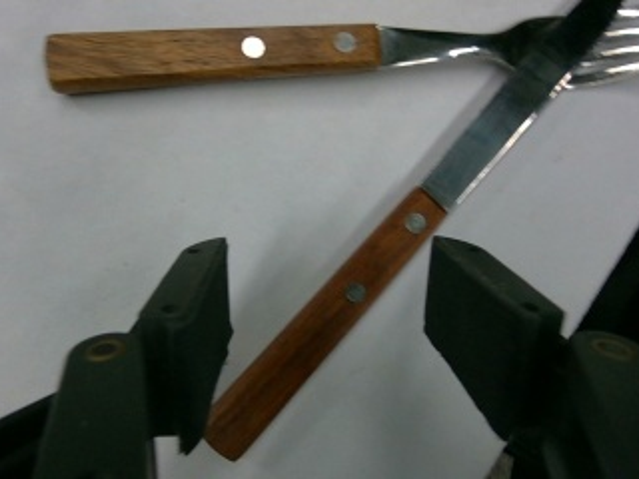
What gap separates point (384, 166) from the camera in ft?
0.46

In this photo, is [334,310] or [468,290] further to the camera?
[334,310]

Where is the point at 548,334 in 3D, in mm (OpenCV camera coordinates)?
(36, 15, 71)

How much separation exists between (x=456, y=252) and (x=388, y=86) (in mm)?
71

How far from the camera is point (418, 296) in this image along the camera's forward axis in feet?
0.46

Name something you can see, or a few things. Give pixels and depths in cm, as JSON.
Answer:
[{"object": "knife", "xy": [340, 308], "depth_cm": 13.5}, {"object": "fork", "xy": [290, 54], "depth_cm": 12.7}]

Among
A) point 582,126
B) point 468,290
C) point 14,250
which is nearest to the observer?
point 468,290

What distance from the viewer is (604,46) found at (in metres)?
0.15

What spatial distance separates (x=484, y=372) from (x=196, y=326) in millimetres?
53

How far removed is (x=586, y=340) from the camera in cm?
6.9

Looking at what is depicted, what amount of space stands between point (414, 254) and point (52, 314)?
11.4cm

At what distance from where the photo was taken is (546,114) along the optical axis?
0.15 m

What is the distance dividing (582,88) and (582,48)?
0.041 ft

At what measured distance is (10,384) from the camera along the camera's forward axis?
12.6cm

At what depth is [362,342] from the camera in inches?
5.47

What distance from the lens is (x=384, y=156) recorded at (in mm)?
141

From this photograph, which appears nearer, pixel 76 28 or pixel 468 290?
pixel 468 290

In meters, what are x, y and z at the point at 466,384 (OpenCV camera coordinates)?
(0.029, 0.029, 0.088)
